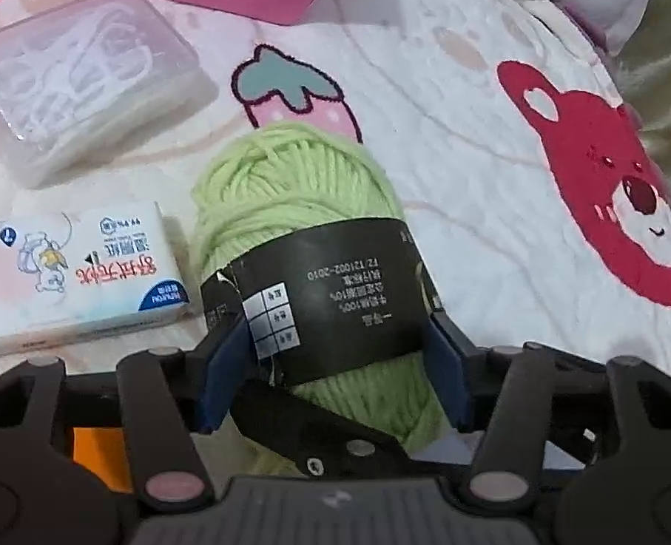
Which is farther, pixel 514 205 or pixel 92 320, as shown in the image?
pixel 514 205

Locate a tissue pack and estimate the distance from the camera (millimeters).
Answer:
[62,282], 145 millimeters

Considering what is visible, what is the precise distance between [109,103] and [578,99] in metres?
0.343

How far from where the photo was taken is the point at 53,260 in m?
0.146

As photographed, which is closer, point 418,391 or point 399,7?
point 418,391

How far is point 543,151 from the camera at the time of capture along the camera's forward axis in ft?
1.066

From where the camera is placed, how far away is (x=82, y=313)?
14.4 centimetres

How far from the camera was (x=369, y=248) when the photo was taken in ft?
0.486

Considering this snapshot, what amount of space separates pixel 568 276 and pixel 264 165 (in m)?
0.193

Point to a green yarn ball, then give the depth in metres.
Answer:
(299, 186), 0.168 metres

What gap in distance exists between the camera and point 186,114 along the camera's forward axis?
208 millimetres

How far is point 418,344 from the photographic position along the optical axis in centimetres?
14.8

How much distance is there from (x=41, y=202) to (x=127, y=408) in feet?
0.385

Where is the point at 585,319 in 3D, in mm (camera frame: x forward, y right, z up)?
(279, 135, -29)

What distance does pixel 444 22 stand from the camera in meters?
0.332

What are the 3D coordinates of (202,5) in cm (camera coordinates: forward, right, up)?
(23.4, -6.3, 12.4)

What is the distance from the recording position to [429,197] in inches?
10.10

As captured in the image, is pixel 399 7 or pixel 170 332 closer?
pixel 170 332

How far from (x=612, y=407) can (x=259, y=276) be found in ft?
0.321
